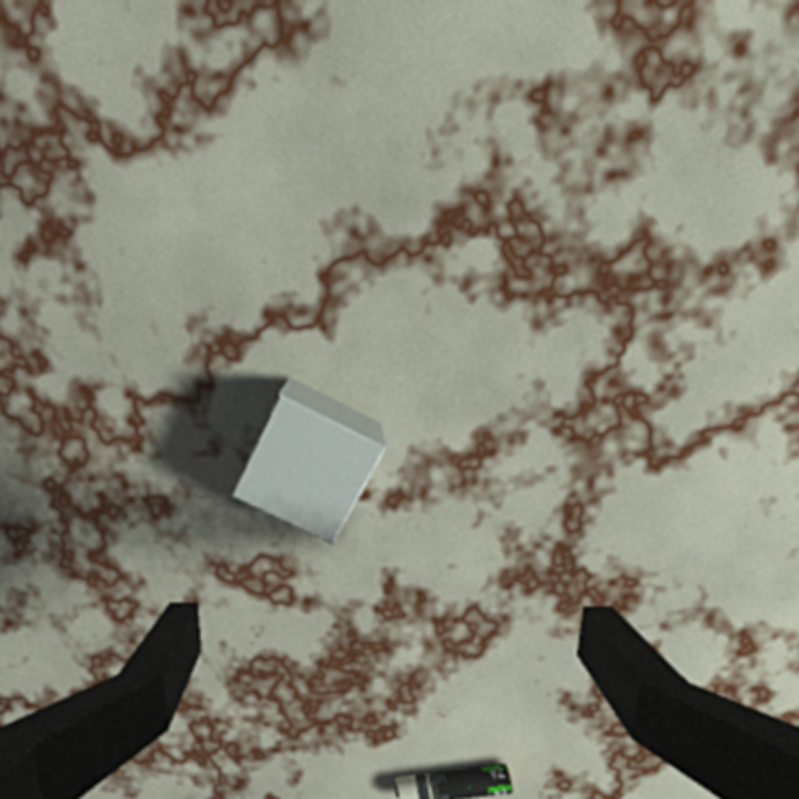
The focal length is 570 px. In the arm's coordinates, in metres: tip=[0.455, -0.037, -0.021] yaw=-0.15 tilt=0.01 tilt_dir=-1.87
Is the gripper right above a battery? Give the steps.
Battery: pixel (453, 786)
Spot straight below the gripper: (375, 525)
Gap right in the picture ≈ 0.032 m
Gap up in the picture ≈ -0.105 m
Picture right, in the arm's axes = (cos(yaw), sin(yaw)) = (cos(-0.15), sin(-0.15)) = (0.989, -0.149)
Picture up, in the arm's axes = (-sin(yaw), cos(yaw)) = (0.149, 0.989)
Move = gap right × picture right + gap up × picture up = 0.032 × (0.989, -0.149) + (-0.105) × (0.149, 0.989) = (0.016, -0.109) m
Goal = tip + move = (0.455, -0.037) + (0.016, -0.109) = (0.471, -0.146) m
Distance to move = √(0.016² + (-0.109)²) = 0.110 m
Lined up (within 0.02 m)? 0.110 ≥ 0.02, so no
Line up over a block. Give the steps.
Block: pixel (311, 461)
Spot straight below the gripper: (375, 525)
Gap right in the picture ≈ -0.019 m
Gap up in the picture ≈ 0.033 m
Picture right, in the arm's axes = (cos(yaw), sin(yaw)) = (cos(-0.15), sin(-0.15)) = (0.989, -0.149)
Picture up, in the arm's axes = (-sin(yaw), cos(yaw)) = (0.149, 0.989)
Move = gap right × picture right + gap up × picture up = -0.019 × (0.989, -0.149) + 0.033 × (0.149, 0.989) = (-0.014, 0.035) m
Goal = tip + move = (0.455, -0.037) + (-0.014, 0.035) = (0.441, -0.002) m
Distance to move = √((-0.014)² + 0.035²) = 0.038 m
Already lined up (within 0.02 m)? 0.038 ≥ 0.02, so no
